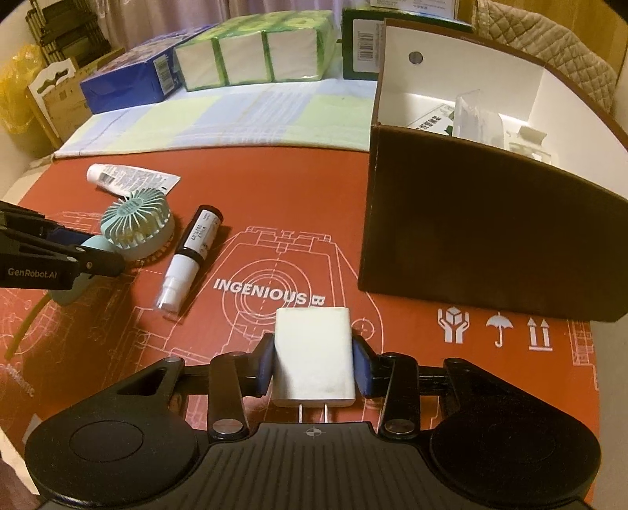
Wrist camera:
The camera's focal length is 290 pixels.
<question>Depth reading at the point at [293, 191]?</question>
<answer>I'd say 0.251 meters.</answer>
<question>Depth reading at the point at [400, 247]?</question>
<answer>I'd say 0.145 meters.</answer>
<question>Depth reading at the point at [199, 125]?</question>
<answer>I'd say 0.335 meters.</answer>
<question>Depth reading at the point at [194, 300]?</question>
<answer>I'd say 0.194 meters.</answer>
